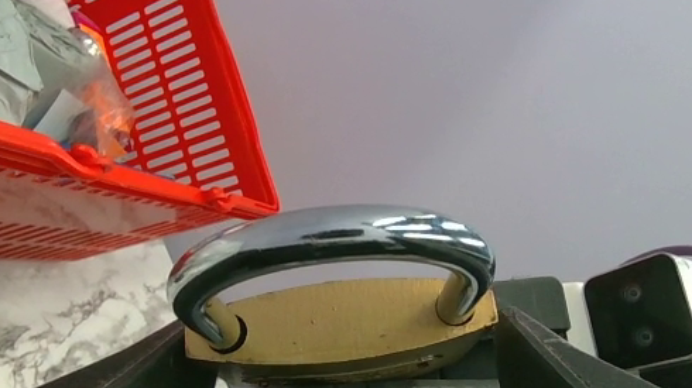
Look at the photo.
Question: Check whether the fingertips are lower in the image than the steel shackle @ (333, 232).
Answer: Yes.

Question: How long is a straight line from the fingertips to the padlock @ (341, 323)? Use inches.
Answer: About 1.4 inches from the padlock @ (341, 323).

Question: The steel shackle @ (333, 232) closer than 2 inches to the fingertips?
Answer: no

